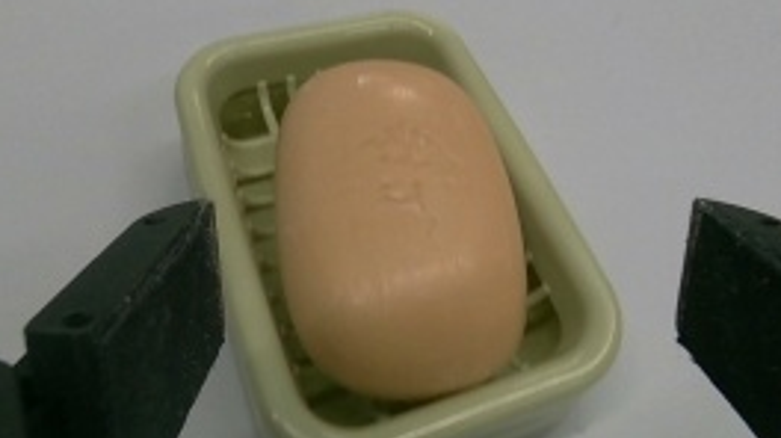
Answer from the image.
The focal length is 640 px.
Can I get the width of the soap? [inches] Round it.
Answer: 2
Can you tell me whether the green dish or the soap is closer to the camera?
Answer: soap
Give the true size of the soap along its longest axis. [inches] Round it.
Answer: 3
